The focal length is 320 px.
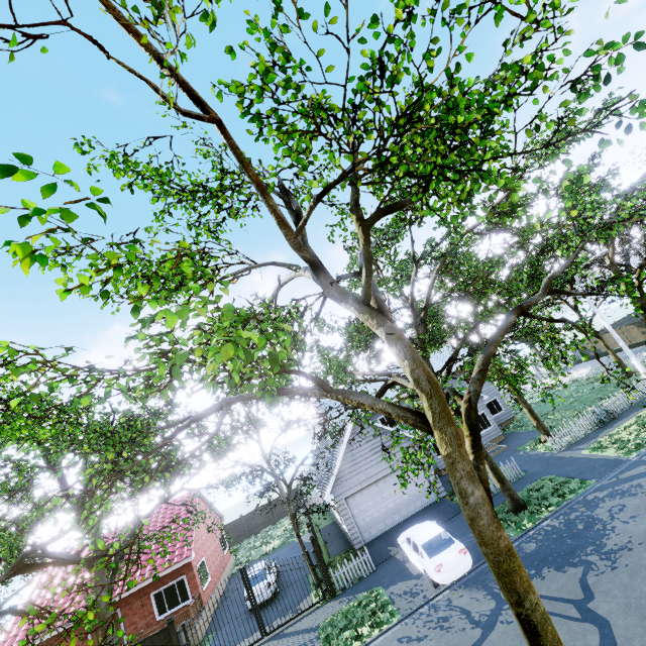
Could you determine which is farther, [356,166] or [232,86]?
[356,166]

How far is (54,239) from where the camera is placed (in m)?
2.23

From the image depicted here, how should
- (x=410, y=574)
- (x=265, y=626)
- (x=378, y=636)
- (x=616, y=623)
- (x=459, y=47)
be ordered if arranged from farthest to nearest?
(x=265, y=626), (x=410, y=574), (x=378, y=636), (x=616, y=623), (x=459, y=47)

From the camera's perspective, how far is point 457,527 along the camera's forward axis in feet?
51.3

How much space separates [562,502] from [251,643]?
14700mm

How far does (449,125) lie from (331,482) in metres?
17.9

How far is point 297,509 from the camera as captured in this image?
1659 centimetres

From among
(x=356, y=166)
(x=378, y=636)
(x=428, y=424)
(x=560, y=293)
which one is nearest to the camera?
(x=428, y=424)

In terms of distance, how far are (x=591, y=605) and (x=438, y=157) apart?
11.8m

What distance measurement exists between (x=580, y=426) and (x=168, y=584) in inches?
1018

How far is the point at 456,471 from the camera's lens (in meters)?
4.92

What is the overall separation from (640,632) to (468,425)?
7.25 metres

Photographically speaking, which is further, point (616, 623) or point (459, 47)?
point (616, 623)

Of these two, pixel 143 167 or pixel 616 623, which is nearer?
pixel 143 167

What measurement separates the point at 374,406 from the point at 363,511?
15.1 metres

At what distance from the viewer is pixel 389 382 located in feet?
22.4

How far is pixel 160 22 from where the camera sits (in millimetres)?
3998

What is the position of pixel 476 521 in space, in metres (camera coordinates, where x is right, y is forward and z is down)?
(2.24, 4.69, 2.88)

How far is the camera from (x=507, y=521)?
1419 centimetres

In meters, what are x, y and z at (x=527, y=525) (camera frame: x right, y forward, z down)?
(8.29, 13.10, 8.21)

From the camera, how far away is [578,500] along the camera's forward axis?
13.3 metres

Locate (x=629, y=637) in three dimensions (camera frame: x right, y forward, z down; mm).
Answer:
(6917, 7293, 7099)

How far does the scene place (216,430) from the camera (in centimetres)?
714
